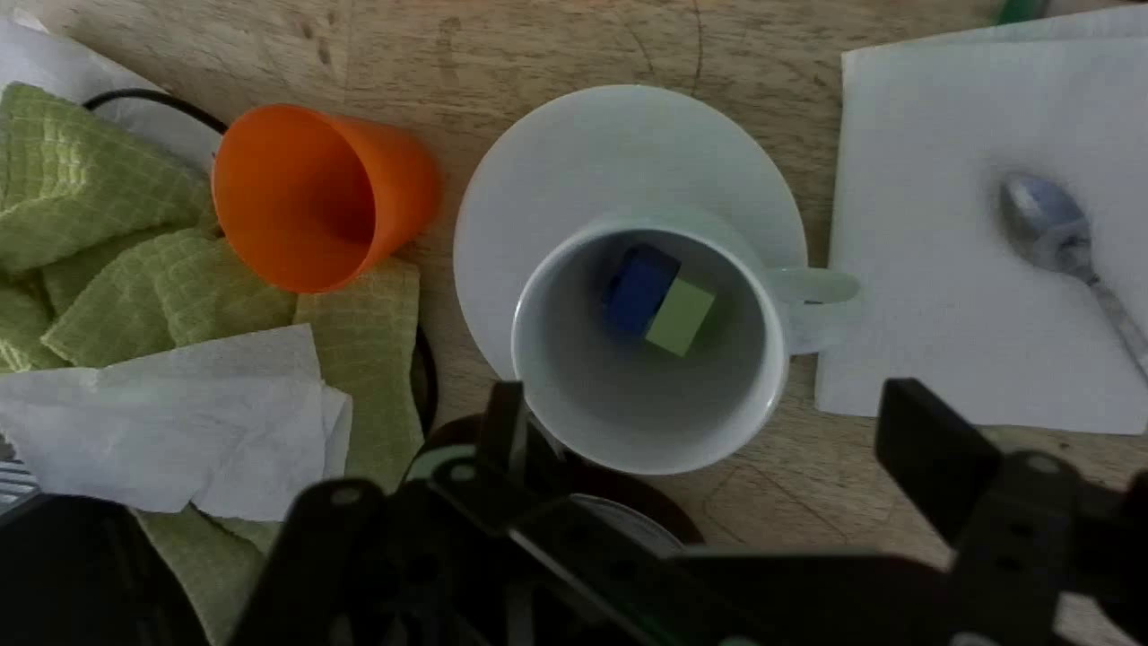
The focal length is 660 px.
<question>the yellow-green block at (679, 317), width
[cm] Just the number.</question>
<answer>1.9</answer>
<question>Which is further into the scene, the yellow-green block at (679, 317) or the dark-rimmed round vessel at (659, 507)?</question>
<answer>dark-rimmed round vessel</answer>
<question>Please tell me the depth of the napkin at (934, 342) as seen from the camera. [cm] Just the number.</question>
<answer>30.5</answer>
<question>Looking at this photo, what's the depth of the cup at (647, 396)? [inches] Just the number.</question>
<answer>10.8</answer>
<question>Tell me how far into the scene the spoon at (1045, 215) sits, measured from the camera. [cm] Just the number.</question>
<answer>26.6</answer>
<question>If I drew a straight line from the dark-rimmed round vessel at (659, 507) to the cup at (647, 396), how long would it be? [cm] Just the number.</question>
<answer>10.0</answer>
